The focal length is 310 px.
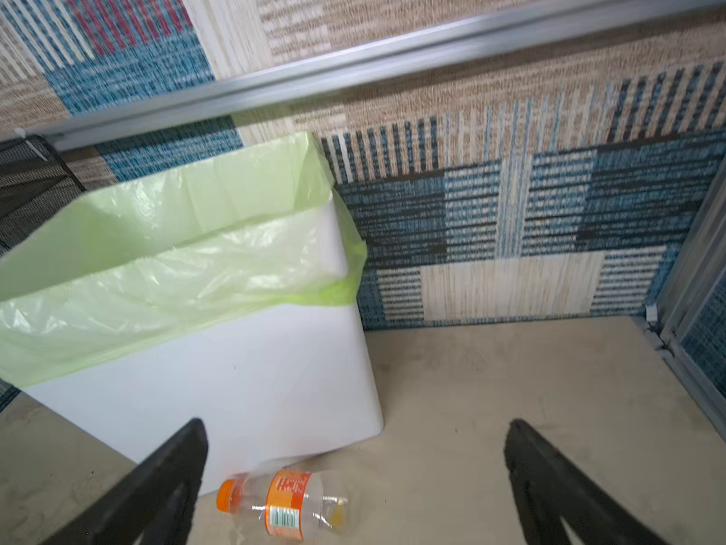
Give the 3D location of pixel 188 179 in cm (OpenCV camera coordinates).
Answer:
(-21.3, -10.6, 37.0)

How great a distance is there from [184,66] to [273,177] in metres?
0.15

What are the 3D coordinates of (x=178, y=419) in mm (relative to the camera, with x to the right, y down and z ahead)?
(-179, 134, 296)

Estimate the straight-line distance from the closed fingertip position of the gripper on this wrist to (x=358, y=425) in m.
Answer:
0.31

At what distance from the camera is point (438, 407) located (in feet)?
1.37

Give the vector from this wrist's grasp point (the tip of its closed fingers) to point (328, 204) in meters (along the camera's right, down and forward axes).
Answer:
(-0.021, -0.094, 0.116)

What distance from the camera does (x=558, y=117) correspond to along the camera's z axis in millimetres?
342

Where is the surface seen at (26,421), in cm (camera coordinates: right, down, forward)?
(-60.2, 25.0, 54.0)

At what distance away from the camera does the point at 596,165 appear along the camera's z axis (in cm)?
36.7

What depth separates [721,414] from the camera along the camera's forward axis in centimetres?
38.9

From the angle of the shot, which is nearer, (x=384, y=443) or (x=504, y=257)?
(x=384, y=443)

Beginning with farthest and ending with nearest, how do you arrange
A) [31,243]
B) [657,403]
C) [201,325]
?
[657,403] > [31,243] > [201,325]

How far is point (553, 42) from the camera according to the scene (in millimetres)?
302

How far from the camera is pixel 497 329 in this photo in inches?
19.32

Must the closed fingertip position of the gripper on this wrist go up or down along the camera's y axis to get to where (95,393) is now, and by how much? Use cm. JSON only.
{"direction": "down", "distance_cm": 4.6}

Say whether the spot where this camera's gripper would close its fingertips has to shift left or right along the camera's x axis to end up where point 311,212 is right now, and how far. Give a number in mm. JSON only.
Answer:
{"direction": "left", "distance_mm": 32}

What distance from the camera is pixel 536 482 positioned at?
0.08 metres

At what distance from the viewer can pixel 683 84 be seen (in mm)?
311

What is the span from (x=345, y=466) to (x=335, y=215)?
1.026 ft

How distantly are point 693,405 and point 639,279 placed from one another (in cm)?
15.9

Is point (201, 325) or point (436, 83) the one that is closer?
point (201, 325)

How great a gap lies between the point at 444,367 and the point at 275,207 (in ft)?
1.06

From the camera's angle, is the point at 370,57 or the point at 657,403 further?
the point at 657,403

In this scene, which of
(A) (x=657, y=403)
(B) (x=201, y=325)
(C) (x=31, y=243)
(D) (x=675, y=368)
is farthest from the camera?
(D) (x=675, y=368)

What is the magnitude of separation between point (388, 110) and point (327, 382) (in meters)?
0.29

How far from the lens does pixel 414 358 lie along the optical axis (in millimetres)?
483

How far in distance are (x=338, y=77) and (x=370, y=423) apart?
1.209 feet
